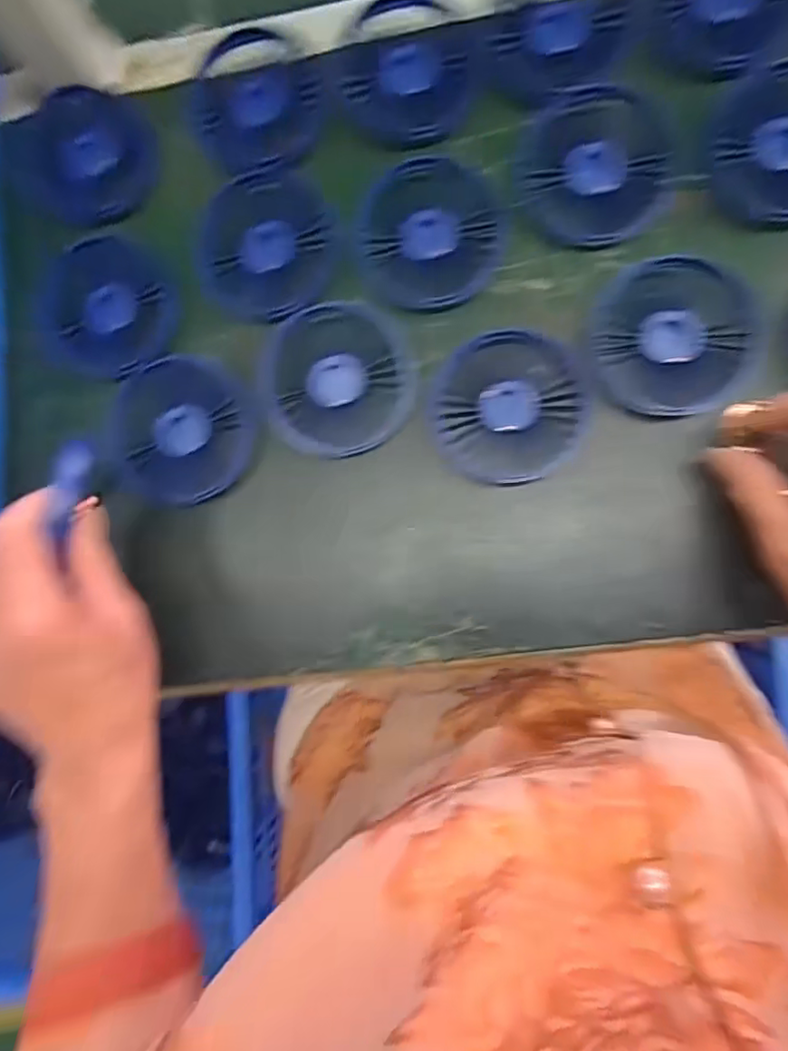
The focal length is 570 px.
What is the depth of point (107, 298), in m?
0.359
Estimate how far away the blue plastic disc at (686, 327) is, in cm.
32.0
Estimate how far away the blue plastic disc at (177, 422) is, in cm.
34.9
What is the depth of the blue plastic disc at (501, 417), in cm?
32.9
